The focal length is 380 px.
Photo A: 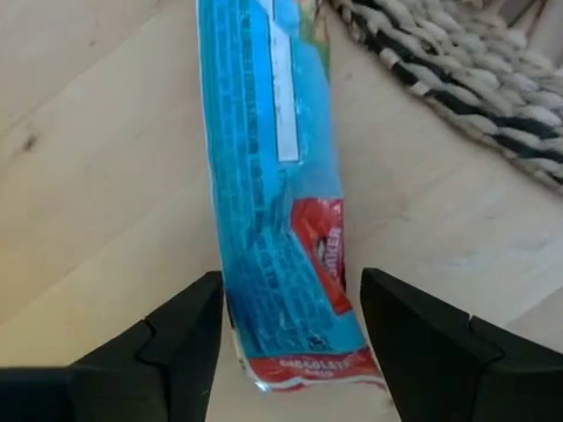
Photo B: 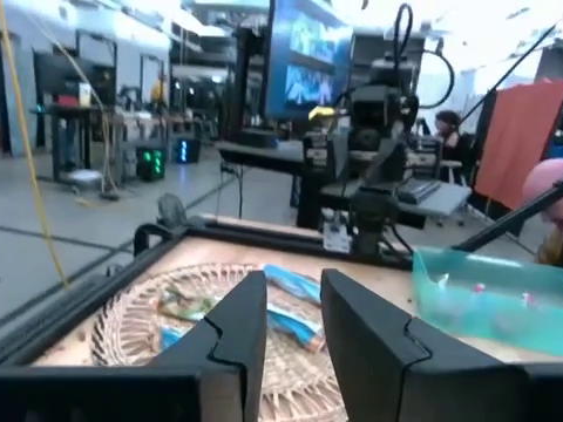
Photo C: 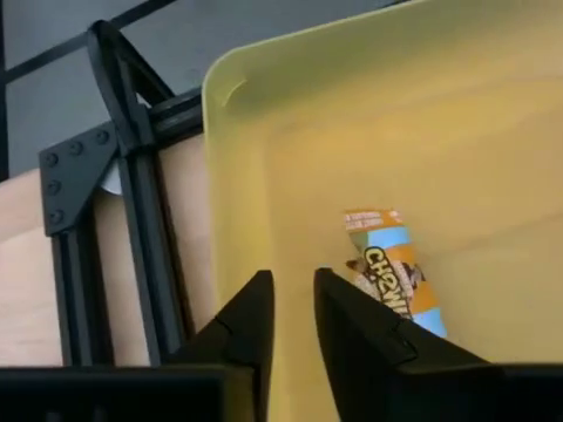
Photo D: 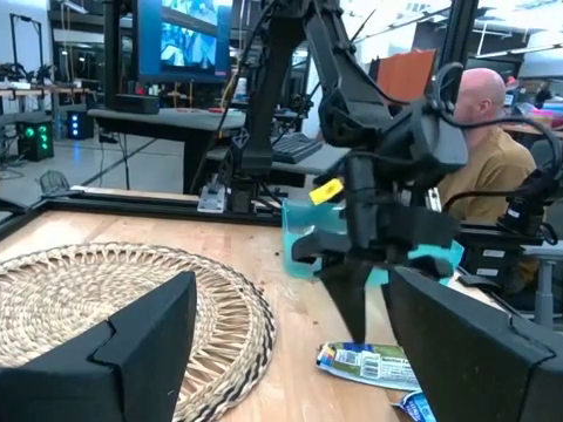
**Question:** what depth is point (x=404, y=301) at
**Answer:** 3.9 in

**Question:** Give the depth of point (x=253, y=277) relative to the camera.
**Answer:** 21.2 in

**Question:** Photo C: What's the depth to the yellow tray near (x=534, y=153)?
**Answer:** 8.0 in

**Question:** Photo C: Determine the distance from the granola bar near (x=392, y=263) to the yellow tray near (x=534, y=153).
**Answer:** 3.9 in

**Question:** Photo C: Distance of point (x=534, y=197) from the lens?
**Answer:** 7.8 in

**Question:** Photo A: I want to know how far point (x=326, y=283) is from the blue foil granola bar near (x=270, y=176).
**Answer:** 1.2 in

